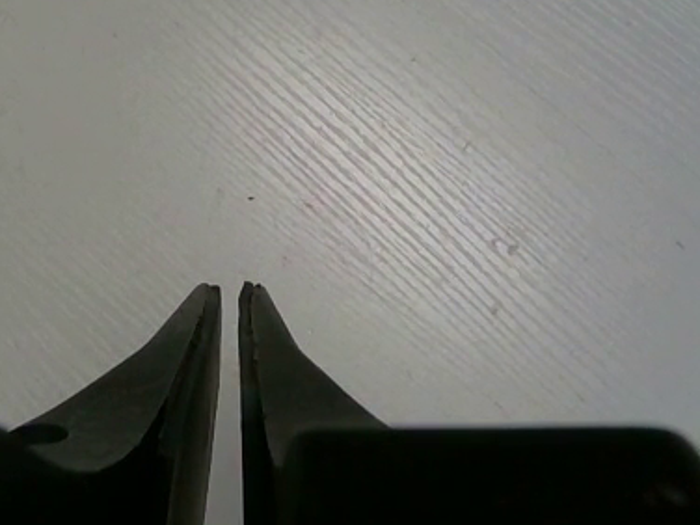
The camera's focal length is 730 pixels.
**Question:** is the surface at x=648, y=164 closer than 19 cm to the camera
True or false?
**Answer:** false

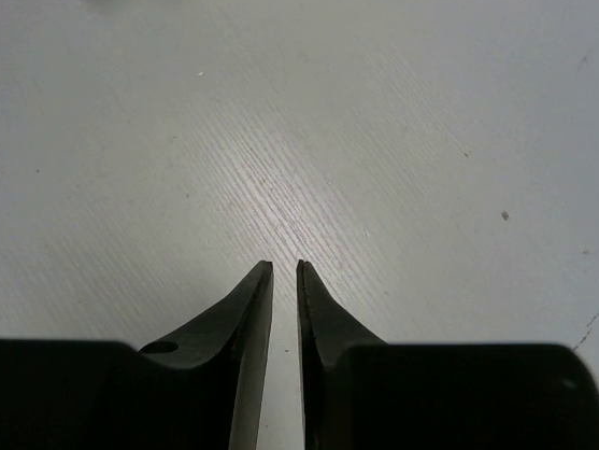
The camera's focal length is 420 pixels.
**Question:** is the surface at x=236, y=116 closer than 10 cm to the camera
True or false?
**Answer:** false

